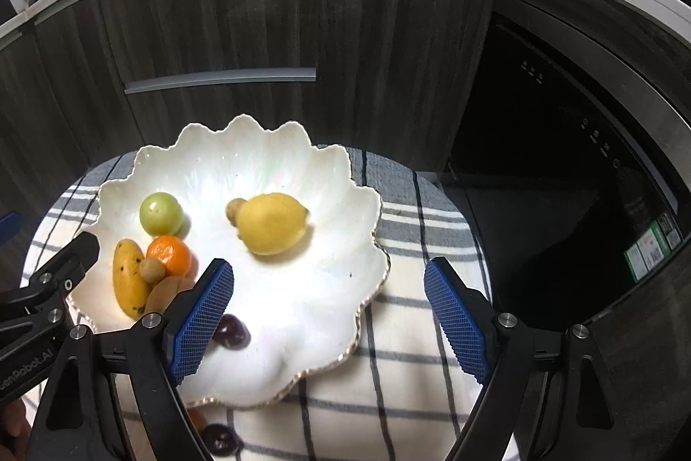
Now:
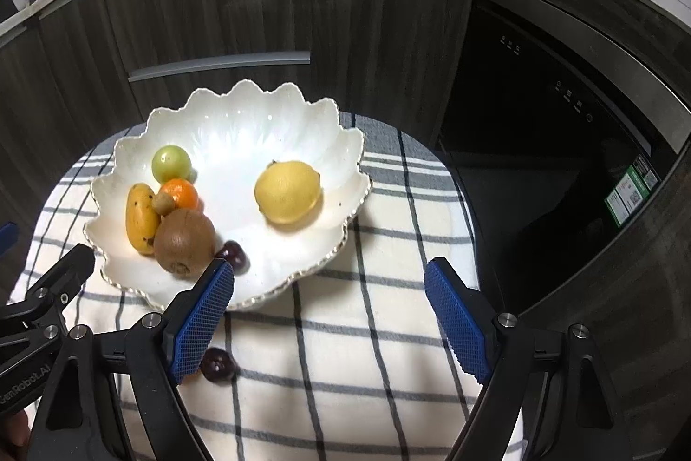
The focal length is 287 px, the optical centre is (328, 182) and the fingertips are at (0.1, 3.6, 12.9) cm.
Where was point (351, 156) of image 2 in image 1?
[366, 223]
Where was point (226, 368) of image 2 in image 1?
[230, 445]
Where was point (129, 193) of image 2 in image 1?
[115, 252]
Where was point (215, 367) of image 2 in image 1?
[218, 446]
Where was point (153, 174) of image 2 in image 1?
[141, 225]
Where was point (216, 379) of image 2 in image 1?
[220, 454]
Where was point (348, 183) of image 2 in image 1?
[359, 248]
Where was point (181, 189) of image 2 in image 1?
[172, 250]
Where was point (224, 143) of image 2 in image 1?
[221, 188]
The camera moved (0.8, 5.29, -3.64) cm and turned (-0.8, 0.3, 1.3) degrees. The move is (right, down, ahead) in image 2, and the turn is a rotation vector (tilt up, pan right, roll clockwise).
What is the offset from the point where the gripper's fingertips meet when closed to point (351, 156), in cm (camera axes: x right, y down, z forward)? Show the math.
Same point in image 1: (366, 223)
Lens distortion: small
Corrected for the turn = (366, 223) rotated by (0.8, -0.3, -1.3) degrees = (365, 218)
Shift in y = 218 - 156 = 62 px
Pixels from centre = 218 - 182 = 36 px
Depth = (focal length * move down - pixels from centre * move ahead) / shift = (287 * 5.29 - 36 * (-3.64)) / 62 = (1518.23 - (-131.04)) / 62 = 1649.27 / 62 = 26.6 cm
Right of the camera = (x - centre x) * depth / focal length = (351 - 328) * 26.6 / 287 = 2.1 cm
Down from the camera = (y - centre y) * depth / focal length = (156 - 182) * 26.6 / 287 = -2.4 cm
From the fingertips = (right, down, depth) - fingertips = (2.1, -2.4, 26.6) - (0.1, 3.6, 12.9) = (2.0, -6.0, 13.7) cm
Between the fingers? no
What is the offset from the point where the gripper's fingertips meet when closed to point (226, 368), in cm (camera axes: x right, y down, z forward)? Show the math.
Same point in image 1: (230, 445)
Lens distortion: too large to triangulate
Depth: about 17.0 cm
Right of the camera: about -7.5 cm
Down from the camera: about 13.7 cm
From the fingertips = (right, down, depth) - fingertips = (-7.5, 13.7, 17.0) - (0.1, 3.6, 12.9) = (-7.6, 10.1, 4.1) cm
Between the fingers? no
